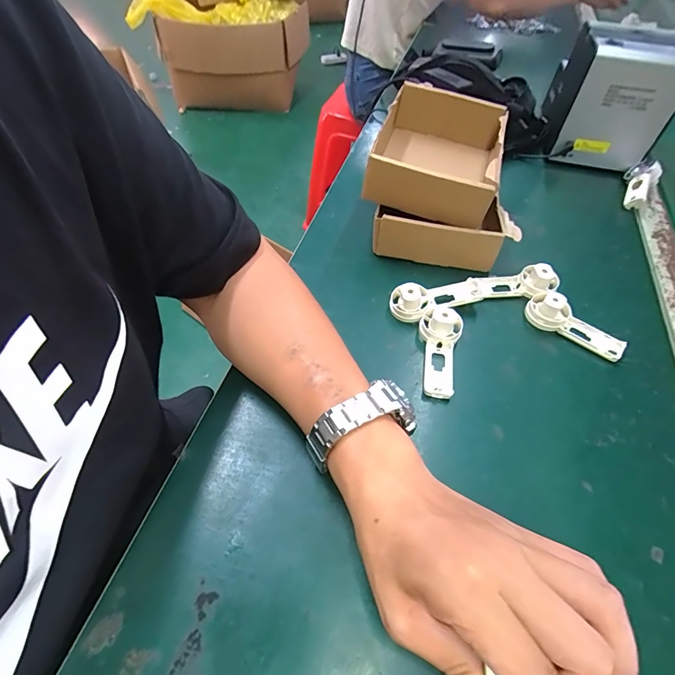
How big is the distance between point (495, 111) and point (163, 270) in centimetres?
40.7

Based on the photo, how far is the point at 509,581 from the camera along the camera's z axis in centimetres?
18.4

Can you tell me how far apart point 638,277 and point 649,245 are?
72 millimetres

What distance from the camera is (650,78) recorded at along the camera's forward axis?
1.583 feet

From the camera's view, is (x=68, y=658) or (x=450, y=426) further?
(x=450, y=426)

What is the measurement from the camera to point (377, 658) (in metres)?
0.236

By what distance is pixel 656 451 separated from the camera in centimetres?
32.3

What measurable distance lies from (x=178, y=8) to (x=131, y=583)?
7.339 ft

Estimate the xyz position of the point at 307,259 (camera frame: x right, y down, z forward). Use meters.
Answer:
(-0.034, -0.088, 0.445)

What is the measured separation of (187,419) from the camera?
536 millimetres

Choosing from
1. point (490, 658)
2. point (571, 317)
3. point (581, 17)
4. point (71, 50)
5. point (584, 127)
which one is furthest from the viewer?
point (581, 17)

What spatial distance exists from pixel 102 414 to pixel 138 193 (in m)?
0.137

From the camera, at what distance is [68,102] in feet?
0.659

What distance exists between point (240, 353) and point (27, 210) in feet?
0.557

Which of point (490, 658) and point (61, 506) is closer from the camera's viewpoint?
point (490, 658)

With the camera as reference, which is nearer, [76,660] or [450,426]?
[76,660]

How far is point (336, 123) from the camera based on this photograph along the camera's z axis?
1.270 meters

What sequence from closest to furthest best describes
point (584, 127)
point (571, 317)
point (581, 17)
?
point (571, 317) → point (584, 127) → point (581, 17)

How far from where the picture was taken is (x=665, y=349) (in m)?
0.389

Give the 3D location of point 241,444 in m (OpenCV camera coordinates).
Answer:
(-0.076, 0.085, 0.315)

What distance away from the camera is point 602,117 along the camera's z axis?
54.7 cm

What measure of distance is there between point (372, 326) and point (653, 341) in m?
0.279

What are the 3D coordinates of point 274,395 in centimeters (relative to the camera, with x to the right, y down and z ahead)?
(-5.0, 4.6, 31.3)
